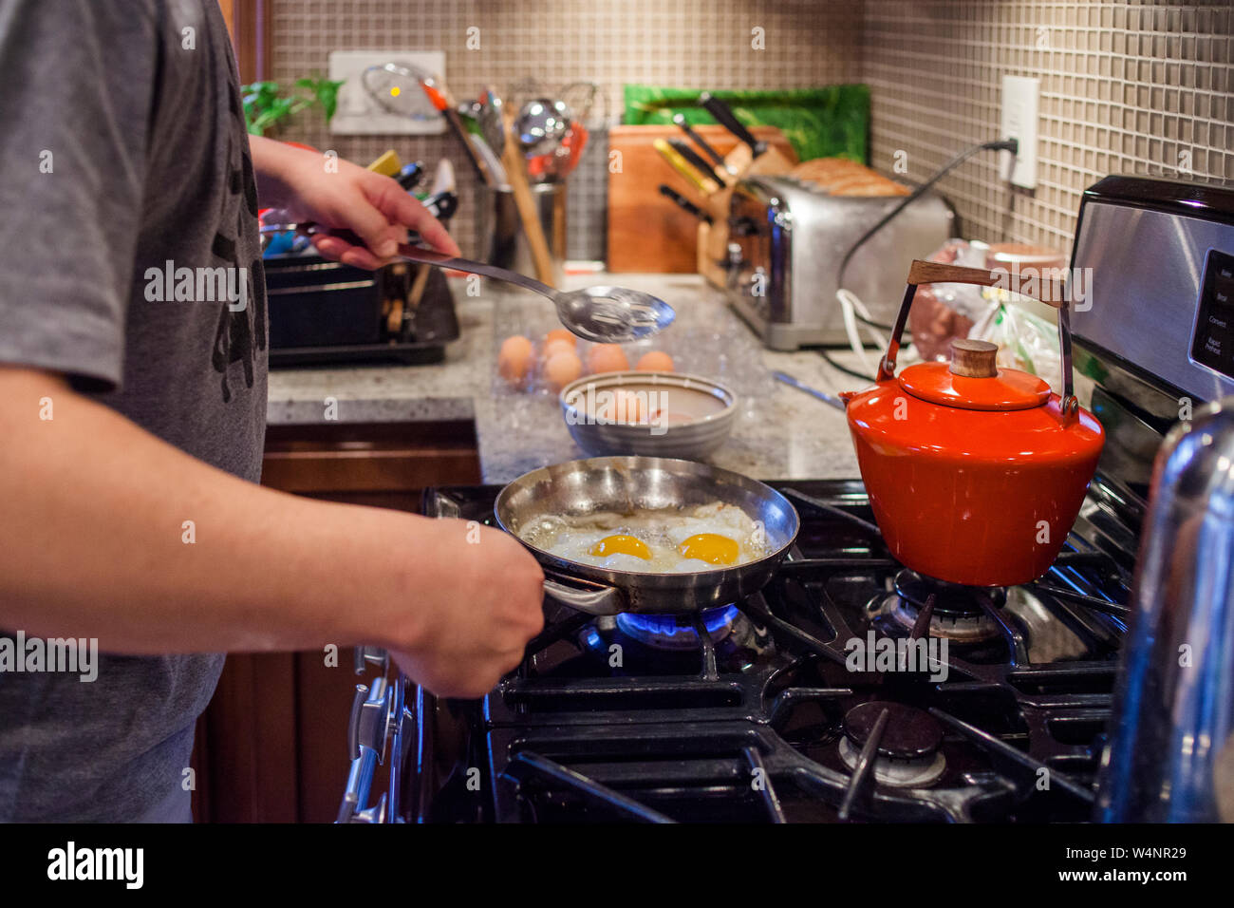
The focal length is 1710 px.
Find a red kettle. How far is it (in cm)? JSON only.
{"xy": [973, 451], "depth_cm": 127.1}
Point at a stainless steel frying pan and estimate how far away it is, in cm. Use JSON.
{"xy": [632, 497], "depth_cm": 146.1}
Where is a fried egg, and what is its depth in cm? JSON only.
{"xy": [653, 539], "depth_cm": 139.1}
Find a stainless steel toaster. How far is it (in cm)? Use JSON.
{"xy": [814, 251], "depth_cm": 198.5}
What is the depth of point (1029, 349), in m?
1.627
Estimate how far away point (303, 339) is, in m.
1.933
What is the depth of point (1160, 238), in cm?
135.8
